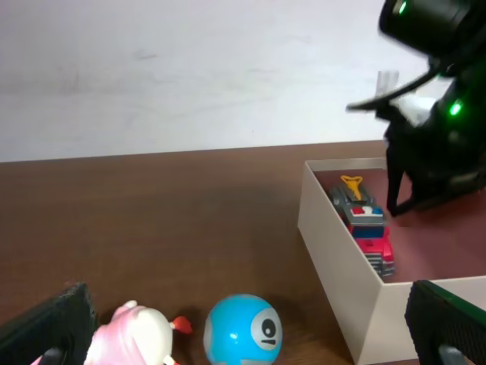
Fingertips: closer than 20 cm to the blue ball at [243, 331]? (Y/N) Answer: Y
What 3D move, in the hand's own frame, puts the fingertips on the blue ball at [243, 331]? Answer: left: 0.7 cm, down: 11.8 cm, forward: 8.7 cm
